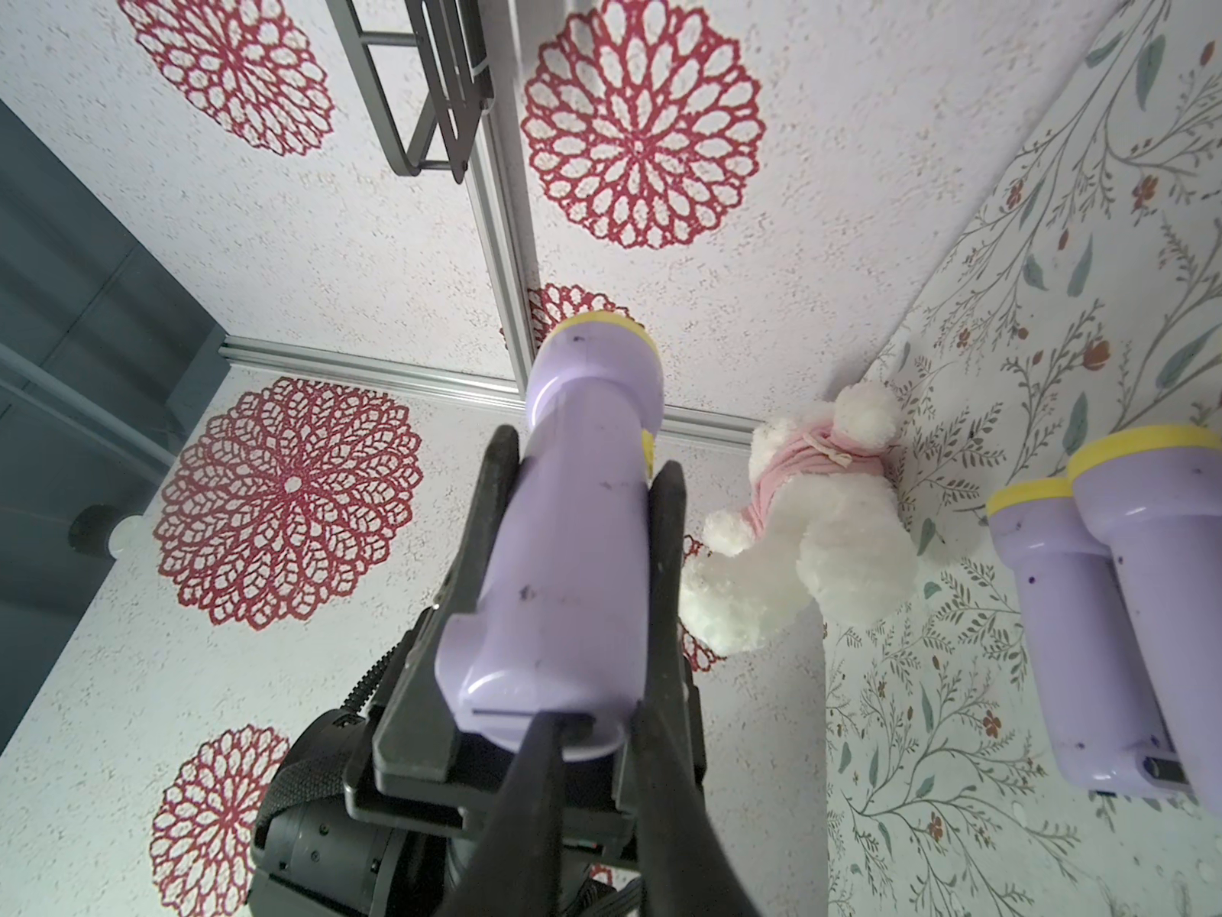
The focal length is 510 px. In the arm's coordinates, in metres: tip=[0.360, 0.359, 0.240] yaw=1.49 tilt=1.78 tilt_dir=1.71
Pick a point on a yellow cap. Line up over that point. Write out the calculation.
Yellow cap: pixel (1120, 444)
Going straight down, the gripper lands at: (601, 741)
Error right in the image: about 0.158 m
Error up in the image: about 0.026 m
Image right, in the arm's axes = (cos(yaw), sin(yaw)) = (cos(1.49), sin(1.49)) = (0.081, 0.997)
Image up, in the arm's axes = (-sin(yaw), cos(yaw)) = (-0.997, 0.081)
Move = error right * image right + error up * image up = 0.158 * (0.081, 0.997) + 0.026 * (-0.997, 0.081) = (-0.013, 0.160) m
New position = tip + move = (0.360, 0.359) + (-0.013, 0.160) = (0.347, 0.519) m
Length of the move = sqrt((-0.013)^2 + 0.160^2) = 0.161 m
Lined up before moving (within 0.02 m)? 0.161 >= 0.02, so no
